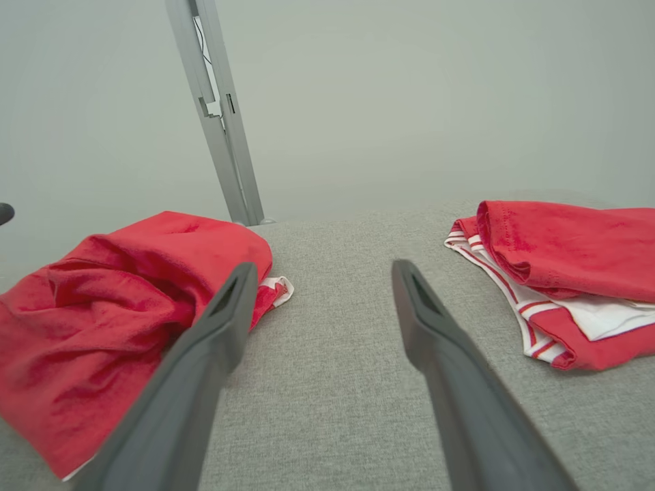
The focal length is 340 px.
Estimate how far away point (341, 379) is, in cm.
22.0
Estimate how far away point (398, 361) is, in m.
0.227
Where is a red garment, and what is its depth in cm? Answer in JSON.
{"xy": [80, 329], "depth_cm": 21.0}
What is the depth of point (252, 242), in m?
0.312
